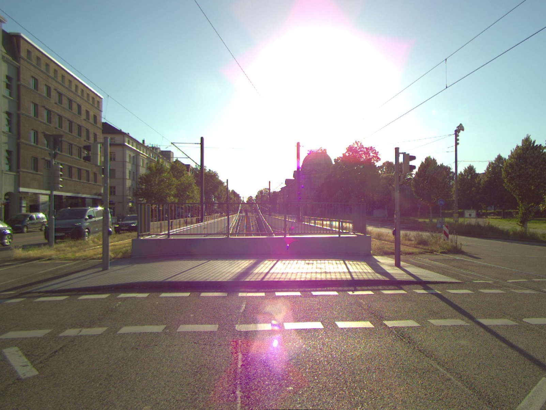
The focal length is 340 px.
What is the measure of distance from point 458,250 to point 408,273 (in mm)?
6335

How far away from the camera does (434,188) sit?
37347 millimetres

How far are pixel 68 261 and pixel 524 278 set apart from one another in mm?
12240

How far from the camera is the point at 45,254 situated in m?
11.7

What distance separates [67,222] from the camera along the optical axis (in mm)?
19456

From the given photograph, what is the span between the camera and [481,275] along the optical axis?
7.83 m

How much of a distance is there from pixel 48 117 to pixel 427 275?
2016 inches

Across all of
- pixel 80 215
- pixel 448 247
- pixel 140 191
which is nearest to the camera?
pixel 448 247

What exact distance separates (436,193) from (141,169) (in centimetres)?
5866

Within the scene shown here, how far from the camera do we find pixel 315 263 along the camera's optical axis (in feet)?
28.6

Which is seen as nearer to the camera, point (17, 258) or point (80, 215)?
point (17, 258)

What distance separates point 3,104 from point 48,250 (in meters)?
34.3

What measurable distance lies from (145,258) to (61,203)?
150ft

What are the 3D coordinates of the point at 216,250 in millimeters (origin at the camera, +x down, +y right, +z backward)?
(1485, -1864, -11423)

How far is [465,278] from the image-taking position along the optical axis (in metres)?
7.40

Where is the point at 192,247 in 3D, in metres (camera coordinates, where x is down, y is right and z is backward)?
(1.38, -2.70, -11.54)

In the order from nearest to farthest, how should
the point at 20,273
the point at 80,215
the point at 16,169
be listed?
the point at 20,273
the point at 80,215
the point at 16,169

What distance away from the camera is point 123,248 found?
11685 millimetres

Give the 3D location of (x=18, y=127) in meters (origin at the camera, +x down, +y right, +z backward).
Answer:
(-8.19, -28.09, -39.49)

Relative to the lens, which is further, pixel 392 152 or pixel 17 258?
pixel 17 258

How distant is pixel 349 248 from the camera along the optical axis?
12.0 metres

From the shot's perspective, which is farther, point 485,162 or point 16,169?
point 485,162

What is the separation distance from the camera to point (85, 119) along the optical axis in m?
55.7
